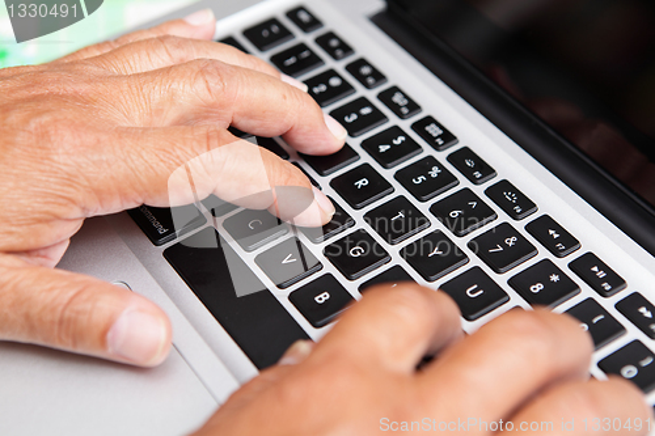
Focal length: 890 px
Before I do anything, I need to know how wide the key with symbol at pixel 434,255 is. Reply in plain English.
I'd say 0.6 in.
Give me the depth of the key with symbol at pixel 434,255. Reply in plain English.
11.1 in.
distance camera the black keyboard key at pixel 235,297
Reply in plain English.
10.9 in from the camera.
